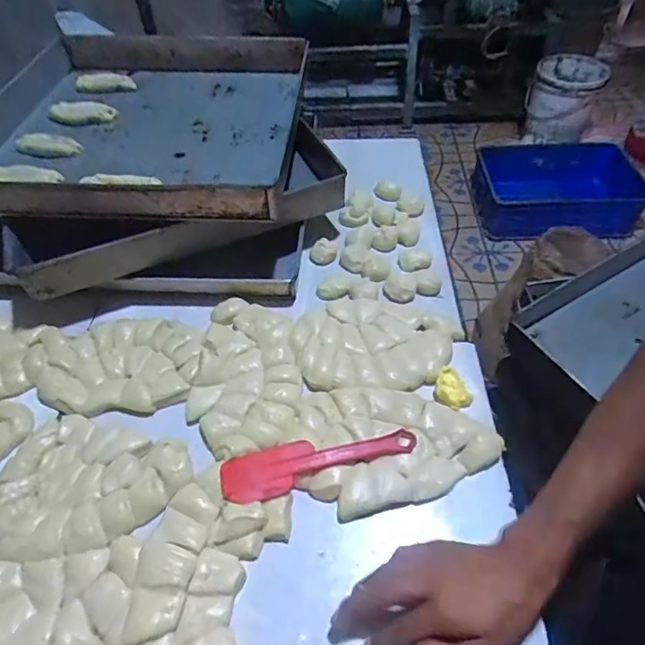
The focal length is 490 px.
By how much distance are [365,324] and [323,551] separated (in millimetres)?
273

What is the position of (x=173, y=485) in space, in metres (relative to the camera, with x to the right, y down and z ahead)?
(-0.150, 0.163, 0.500)

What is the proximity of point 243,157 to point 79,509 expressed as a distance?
494 mm

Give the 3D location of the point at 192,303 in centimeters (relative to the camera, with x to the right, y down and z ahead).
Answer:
(-18.4, -2.7, 69.2)

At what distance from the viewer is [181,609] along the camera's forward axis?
430mm

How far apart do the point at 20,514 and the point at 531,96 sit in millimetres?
2329

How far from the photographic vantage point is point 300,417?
1.804 feet

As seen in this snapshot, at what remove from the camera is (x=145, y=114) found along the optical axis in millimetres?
805

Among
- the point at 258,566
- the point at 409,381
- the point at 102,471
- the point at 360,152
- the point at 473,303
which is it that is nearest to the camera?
the point at 258,566

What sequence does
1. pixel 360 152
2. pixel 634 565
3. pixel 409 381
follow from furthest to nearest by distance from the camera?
1. pixel 360 152
2. pixel 409 381
3. pixel 634 565

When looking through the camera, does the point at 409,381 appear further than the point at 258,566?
Yes

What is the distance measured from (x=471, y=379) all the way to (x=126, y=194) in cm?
48.0

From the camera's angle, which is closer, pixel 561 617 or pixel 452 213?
pixel 561 617

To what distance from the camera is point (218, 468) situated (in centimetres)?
50.8

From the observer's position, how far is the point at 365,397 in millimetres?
555

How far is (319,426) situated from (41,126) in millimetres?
663

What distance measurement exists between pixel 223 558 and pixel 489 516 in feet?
0.846

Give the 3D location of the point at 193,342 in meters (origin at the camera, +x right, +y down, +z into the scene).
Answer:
(-0.161, 0.024, 0.609)

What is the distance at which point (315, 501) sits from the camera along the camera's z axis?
19.60 inches

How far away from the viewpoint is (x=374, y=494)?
1.616 ft

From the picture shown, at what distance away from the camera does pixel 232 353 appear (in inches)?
23.91

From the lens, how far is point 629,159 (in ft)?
7.046

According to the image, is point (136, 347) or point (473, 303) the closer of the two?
point (136, 347)
